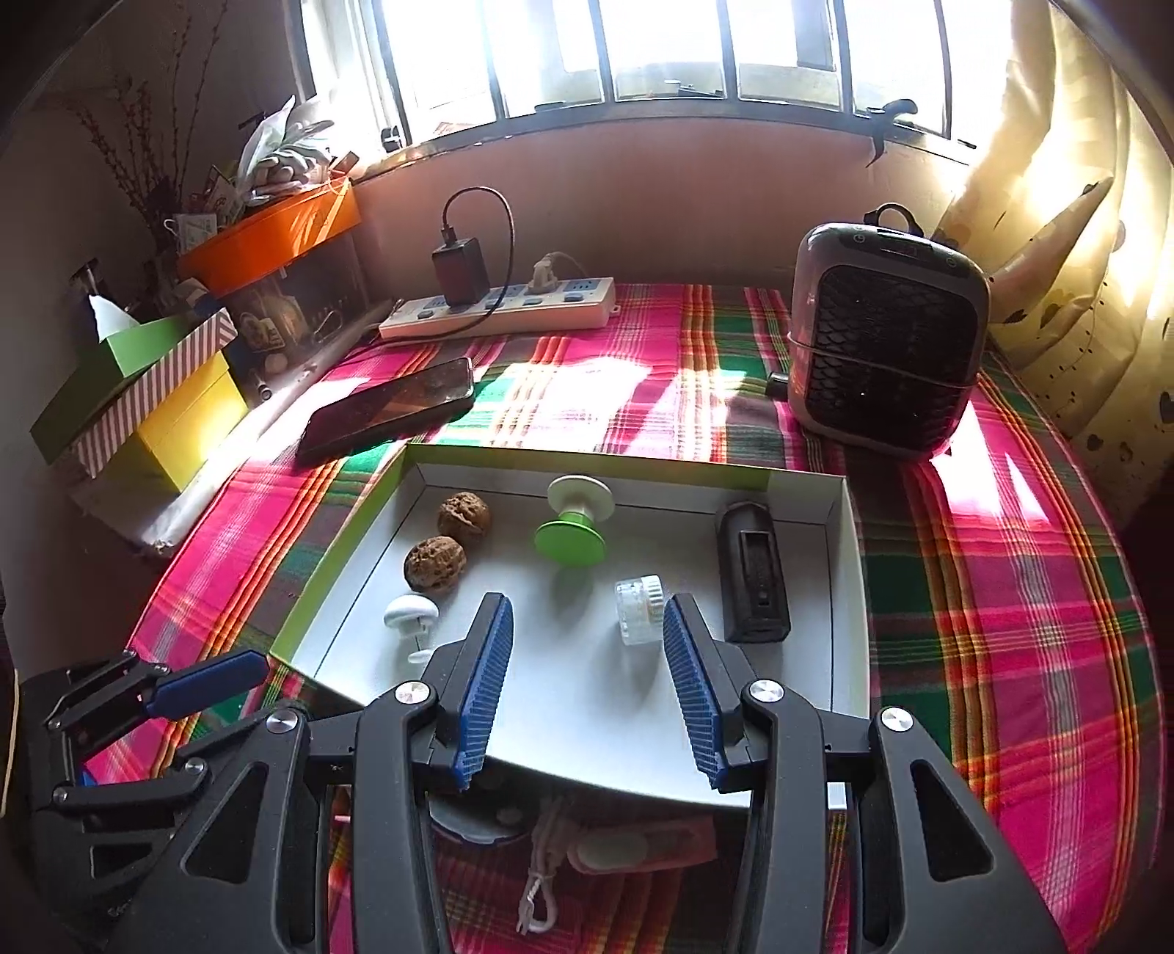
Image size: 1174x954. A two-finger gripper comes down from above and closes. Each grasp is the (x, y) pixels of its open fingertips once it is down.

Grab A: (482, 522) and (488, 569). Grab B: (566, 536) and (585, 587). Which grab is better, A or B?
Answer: B

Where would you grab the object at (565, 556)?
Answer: [[511, 559], [638, 559]]

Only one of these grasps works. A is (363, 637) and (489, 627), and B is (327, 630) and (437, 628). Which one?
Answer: A

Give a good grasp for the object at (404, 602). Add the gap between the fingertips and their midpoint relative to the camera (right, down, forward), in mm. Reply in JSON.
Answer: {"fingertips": [[371, 625], [480, 629]], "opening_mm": 60, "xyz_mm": [-77, 64, 199]}

